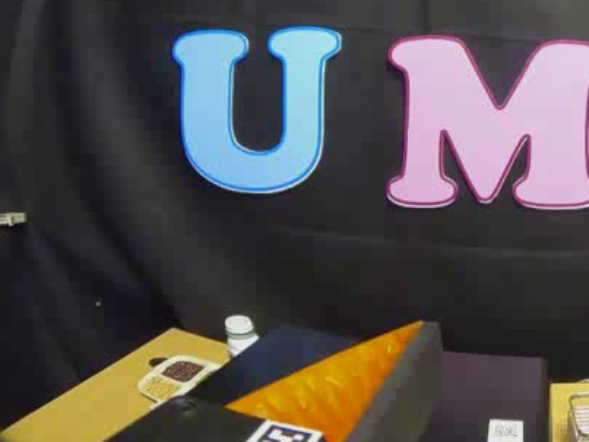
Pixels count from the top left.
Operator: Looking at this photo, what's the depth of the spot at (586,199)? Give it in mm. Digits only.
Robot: 676
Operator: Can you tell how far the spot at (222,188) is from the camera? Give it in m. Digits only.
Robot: 0.902
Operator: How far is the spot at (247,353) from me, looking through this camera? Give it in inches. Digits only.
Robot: 22.2
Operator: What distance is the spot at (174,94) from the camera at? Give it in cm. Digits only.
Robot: 89.0
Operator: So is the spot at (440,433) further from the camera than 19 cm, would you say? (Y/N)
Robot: Y
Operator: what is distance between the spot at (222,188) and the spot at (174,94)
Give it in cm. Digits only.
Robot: 21.8
